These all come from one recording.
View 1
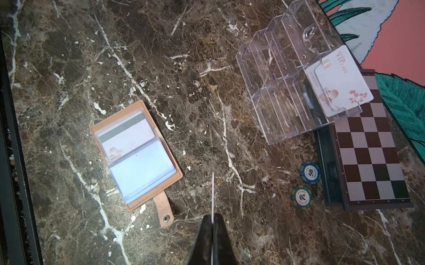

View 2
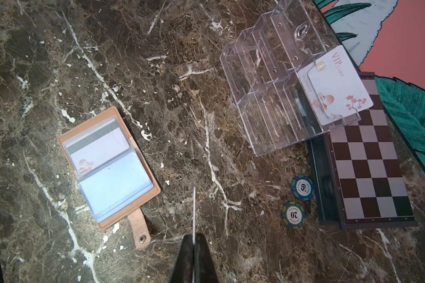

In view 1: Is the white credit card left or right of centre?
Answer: right
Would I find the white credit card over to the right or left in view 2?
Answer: right
